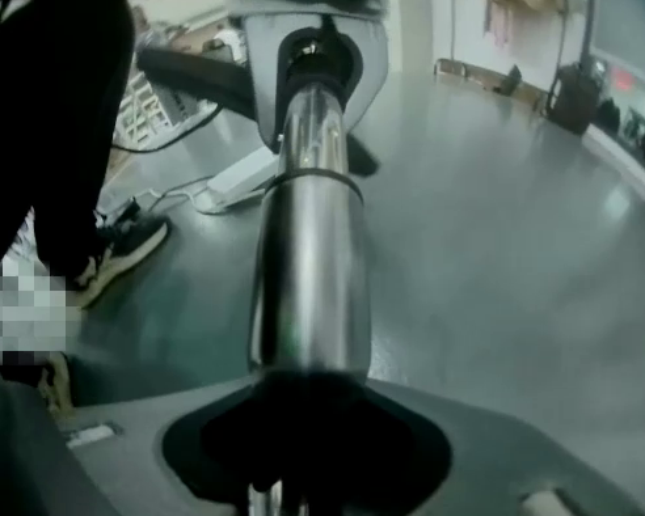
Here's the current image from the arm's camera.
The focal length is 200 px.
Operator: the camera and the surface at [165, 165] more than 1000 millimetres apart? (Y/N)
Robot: N.
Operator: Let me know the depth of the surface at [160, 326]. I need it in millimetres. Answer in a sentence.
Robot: The surface at [160, 326] appears at a camera distance of 226 millimetres.
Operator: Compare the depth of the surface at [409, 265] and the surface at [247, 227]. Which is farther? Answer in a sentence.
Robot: Of the surface at [409, 265] and the surface at [247, 227], the one farther from the camera is the surface at [247, 227].
